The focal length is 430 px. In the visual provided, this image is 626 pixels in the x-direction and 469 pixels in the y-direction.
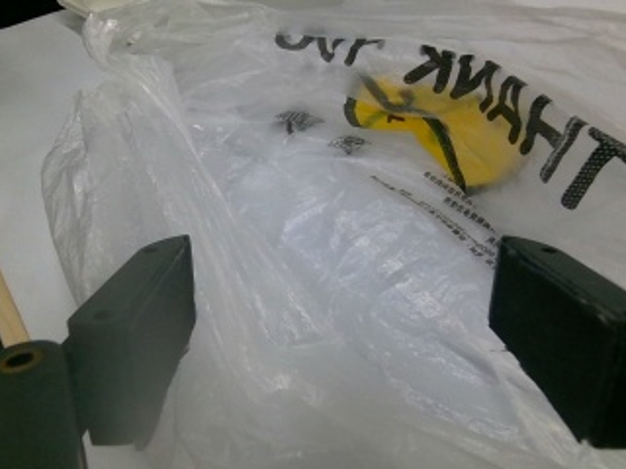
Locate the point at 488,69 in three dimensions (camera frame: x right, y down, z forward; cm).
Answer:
(7.3, -6.9, 17.9)

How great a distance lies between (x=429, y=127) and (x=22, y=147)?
267 millimetres

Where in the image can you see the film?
(331, 256)

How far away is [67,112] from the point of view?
12.29 inches

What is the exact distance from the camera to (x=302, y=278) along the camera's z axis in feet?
0.599

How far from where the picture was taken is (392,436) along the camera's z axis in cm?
13.9

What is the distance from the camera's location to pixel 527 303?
8.6cm

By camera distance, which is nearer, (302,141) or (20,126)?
(302,141)

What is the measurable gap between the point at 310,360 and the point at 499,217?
10.2 centimetres

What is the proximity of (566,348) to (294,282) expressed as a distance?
0.119m

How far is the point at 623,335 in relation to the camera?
6.4 centimetres

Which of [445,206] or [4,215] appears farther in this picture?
[4,215]

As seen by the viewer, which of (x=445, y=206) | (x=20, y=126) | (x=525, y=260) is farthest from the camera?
(x=20, y=126)

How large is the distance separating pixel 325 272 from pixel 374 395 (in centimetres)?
5.5

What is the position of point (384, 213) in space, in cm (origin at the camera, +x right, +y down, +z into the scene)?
(3.3, -1.0, 20.0)

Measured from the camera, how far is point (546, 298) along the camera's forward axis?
80 mm

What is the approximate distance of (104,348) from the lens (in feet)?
0.216

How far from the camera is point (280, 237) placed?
19.8 centimetres
